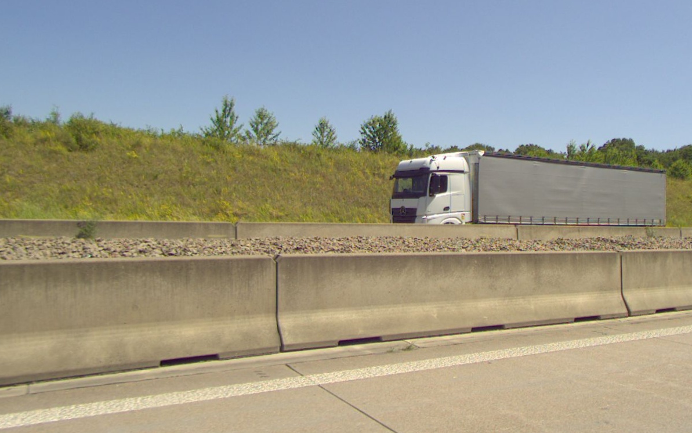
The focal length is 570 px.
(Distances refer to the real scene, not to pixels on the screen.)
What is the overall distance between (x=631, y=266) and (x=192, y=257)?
7.32 metres

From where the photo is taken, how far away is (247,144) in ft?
119

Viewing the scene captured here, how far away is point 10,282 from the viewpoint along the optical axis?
5192 millimetres

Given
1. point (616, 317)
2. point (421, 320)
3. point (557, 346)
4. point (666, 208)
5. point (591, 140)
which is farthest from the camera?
point (591, 140)

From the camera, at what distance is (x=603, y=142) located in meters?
59.0

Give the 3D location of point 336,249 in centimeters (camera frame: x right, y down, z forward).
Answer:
(-14, 45, 824)

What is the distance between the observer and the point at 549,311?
8.33 metres

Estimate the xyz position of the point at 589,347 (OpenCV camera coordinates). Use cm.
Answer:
(290, 150, 671)

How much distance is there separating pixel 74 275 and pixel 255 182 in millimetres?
28429

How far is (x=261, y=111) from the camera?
1574 inches

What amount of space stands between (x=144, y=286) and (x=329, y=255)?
2.13 metres

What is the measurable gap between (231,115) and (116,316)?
114 ft

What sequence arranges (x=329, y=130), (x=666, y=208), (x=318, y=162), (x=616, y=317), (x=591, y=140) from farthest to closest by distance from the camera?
(x=591, y=140) > (x=329, y=130) > (x=318, y=162) > (x=666, y=208) > (x=616, y=317)

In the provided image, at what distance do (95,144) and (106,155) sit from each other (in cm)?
101

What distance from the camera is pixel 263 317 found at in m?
6.37

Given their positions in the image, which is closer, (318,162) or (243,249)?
(243,249)

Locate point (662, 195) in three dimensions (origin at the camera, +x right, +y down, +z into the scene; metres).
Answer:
(17.17, -1.12, 30.43)

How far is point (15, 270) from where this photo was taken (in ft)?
17.0

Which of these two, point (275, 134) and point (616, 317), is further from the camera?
point (275, 134)

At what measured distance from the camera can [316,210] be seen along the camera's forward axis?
108 feet

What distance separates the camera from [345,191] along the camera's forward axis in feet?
118

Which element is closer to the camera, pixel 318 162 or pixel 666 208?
pixel 666 208

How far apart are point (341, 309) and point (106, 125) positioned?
31.0 m
